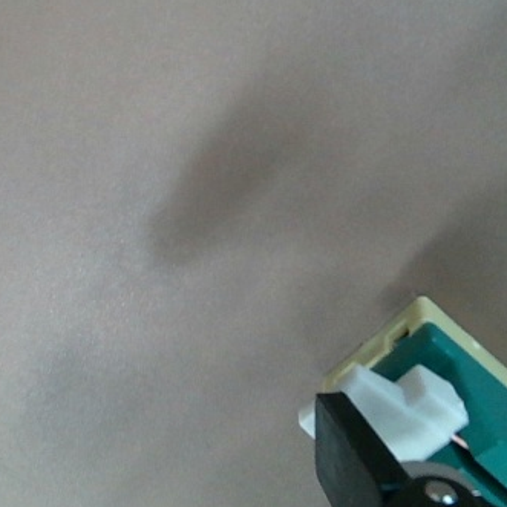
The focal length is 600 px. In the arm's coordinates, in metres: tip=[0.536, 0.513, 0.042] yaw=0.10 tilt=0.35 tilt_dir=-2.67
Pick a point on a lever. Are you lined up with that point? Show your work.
Lever: pixel (397, 399)
Where the gripper would land: (190, 324)
Gap right in the picture ≈ 0.065 m
Gap up in the picture ≈ 0.012 m (as if seen from straight overhead; perspective puts the point's pixel below the landing spot)
Picture right, in the arm's axes = (cos(yaw), sin(yaw)) = (cos(0.10), sin(0.10)) = (0.995, 0.100)
Picture up, in the arm's axes = (-sin(yaw), cos(yaw)) = (-0.100, 0.995)
Move = gap right × picture right + gap up × picture up = 0.065 × (0.995, 0.100) + 0.012 × (-0.100, 0.995) = (0.063, 0.018) m
Target = tip + move = (0.536, 0.513) + (0.063, 0.018) = (0.599, 0.531) m
Distance to move = √(0.063² + 0.018²) = 0.066 m
Lined up (within 0.02 m)? 0.066 ≥ 0.02, so no
